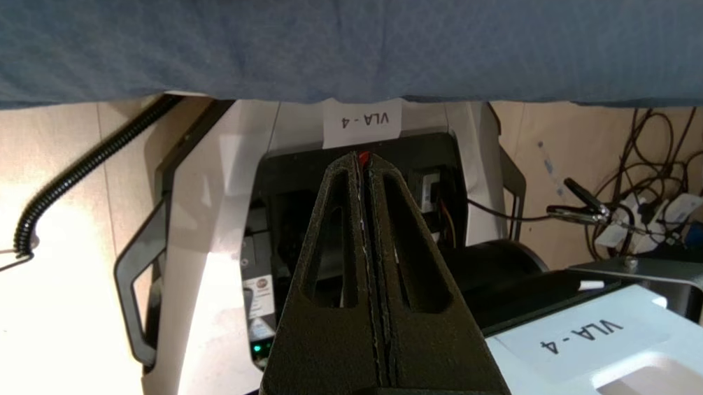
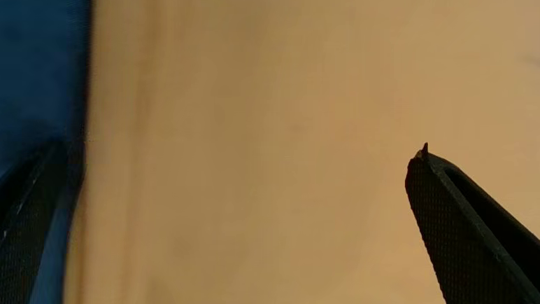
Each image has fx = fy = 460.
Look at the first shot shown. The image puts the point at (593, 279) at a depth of 14.3 inches.
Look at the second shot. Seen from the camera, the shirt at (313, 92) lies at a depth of 6.4 inches.
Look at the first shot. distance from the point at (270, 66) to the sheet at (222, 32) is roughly 1.4 inches
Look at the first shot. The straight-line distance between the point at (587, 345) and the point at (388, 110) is 12.8 inches.
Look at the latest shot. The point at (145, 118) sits 5.2 inches from the camera.
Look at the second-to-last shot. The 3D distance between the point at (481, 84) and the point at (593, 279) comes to 8.1 inches.
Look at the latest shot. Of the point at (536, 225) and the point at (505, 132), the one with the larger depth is the point at (536, 225).
